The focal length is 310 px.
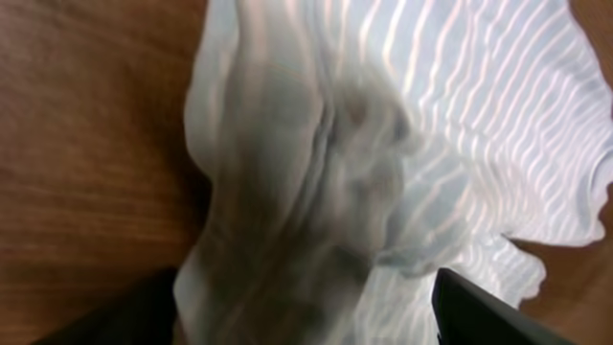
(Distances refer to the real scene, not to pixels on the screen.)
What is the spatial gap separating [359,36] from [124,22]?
2.54 inches

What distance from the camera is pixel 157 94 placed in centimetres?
7.8

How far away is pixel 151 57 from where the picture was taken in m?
0.075

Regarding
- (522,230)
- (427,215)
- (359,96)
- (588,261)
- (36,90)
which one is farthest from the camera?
(588,261)

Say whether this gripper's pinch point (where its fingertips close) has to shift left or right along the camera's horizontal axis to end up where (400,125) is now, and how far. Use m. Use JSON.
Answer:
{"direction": "right", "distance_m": 0.034}

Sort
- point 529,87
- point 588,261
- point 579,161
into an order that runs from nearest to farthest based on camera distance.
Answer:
point 529,87
point 579,161
point 588,261

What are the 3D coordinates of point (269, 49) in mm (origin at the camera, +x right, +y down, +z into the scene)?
(-10, -32, 81)

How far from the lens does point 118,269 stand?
0.088m

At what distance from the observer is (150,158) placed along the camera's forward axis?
8.3 cm

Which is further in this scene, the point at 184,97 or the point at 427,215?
the point at 427,215

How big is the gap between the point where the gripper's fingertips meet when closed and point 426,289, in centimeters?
8.7

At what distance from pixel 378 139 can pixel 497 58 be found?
73mm

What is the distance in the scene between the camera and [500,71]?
0.135m

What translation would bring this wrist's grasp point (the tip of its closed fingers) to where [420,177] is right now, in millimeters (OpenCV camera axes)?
(46, -32, 29)

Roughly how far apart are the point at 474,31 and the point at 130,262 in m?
0.145

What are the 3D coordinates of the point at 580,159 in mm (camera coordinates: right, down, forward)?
(177, -9, 199)

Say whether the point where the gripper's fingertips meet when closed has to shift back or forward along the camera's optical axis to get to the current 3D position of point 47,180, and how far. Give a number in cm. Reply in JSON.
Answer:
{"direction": "back", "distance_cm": 2.2}

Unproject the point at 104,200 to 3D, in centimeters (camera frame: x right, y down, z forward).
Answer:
(-5.3, 0.7, 8.1)

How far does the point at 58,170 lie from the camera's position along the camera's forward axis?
0.074 metres

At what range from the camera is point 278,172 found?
0.083 m

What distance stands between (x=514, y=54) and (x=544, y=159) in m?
0.075

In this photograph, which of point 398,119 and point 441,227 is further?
point 441,227

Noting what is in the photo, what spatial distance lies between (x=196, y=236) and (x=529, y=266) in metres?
0.209

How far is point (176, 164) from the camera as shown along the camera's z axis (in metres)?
0.086

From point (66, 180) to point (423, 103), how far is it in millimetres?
116

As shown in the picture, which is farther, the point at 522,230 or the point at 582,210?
the point at 582,210

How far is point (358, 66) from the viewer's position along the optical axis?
9.8 cm
